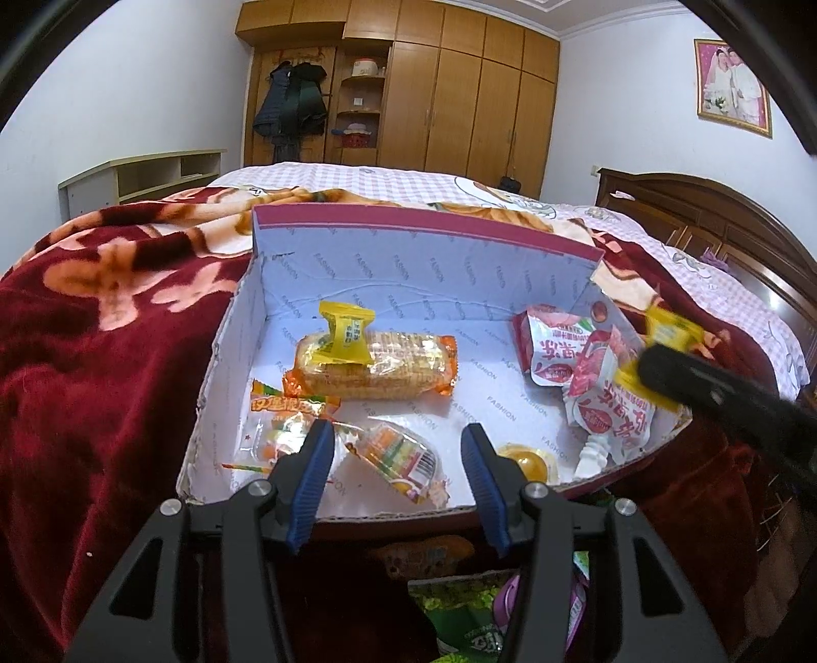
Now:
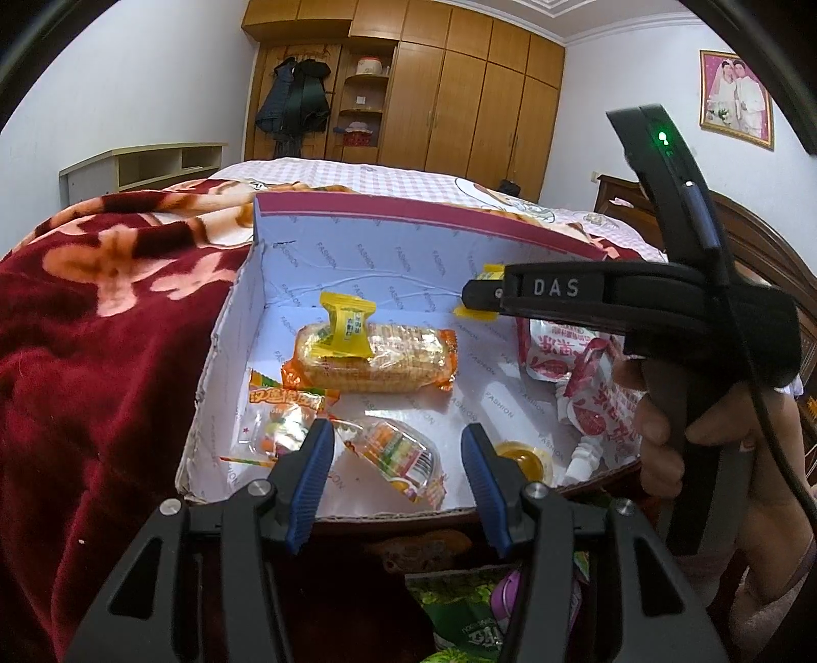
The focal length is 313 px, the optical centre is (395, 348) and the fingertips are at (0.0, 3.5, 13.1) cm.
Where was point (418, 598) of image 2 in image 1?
[421, 604]
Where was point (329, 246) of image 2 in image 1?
[327, 257]
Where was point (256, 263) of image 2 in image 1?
[256, 275]
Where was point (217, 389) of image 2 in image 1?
[218, 398]
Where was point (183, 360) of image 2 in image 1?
[185, 374]
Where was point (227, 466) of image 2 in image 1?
[229, 475]
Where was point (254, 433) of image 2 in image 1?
[256, 441]
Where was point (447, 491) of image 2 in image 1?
[450, 496]
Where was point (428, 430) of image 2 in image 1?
[430, 434]
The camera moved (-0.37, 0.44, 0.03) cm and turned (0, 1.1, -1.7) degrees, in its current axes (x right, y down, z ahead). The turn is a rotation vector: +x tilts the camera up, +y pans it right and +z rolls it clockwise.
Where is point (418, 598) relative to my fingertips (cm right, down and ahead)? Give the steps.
Match in image 1: (421, 604)
Lens distortion: large, but it has little effect on this depth
Corrected for the turn = (421, 604) rotated by (0, -1.1, 1.7) degrees = (407, 604)
Shift in x = 407 - 418 = -11 px
Pixels from centre = 407 - 395 = 12 px
Depth = (focal length × move right - pixels from centre × move ahead) / shift = (313 × (-0.37) - 12 × 0.03) / (-11) = (-115.81 - 0.36) / (-11) = -116.17 / (-11) = 10.6 cm
Right of the camera ≈ 1.0 cm
Down from the camera ≈ 11.1 cm
Offset = (right, down, depth) - fingertips = (1.0, 11.1, 10.6) - (0.0, 3.5, 13.1) = (1.0, 7.6, -2.5) cm
Between the fingers? no
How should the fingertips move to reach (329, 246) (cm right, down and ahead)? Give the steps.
Match in image 1: (327, 257)
Lens distortion: small
Corrected for the turn = (327, 257) rotated by (0, -1.1, 1.7) degrees = (323, 255)
Shift in y = 255 - 246 = 9 px, too small to triangulate
Estimated depth ≈ 20.2 cm
Right of the camera ≈ -4.5 cm
Down from the camera ≈ -6.9 cm
Offset = (right, down, depth) - fingertips = (-4.5, -6.9, 20.2) - (0.0, 3.5, 13.1) = (-4.5, -10.4, 7.1) cm
Between the fingers? no
